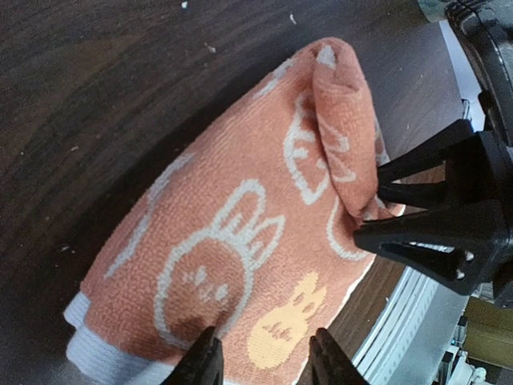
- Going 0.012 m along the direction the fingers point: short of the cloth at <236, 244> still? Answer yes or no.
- yes
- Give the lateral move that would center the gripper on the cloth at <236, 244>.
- 0.012 m left
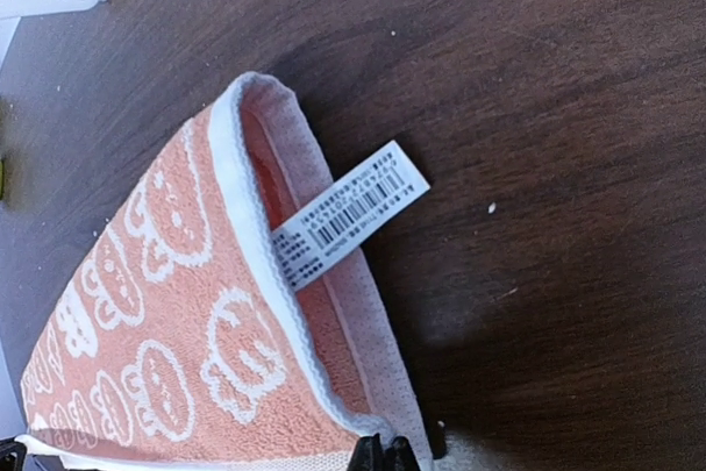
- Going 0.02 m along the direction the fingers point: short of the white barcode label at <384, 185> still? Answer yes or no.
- yes
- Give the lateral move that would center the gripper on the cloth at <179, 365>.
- 0.078 m left
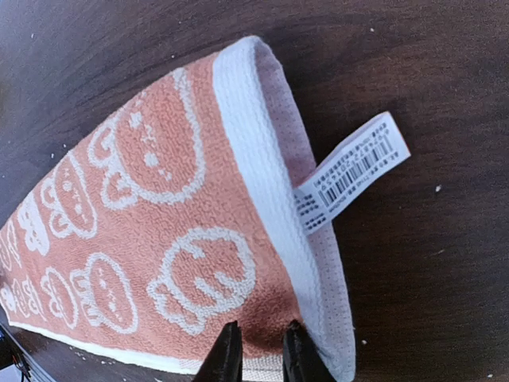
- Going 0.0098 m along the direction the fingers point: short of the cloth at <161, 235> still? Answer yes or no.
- yes
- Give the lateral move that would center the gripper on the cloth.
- 0.041 m left
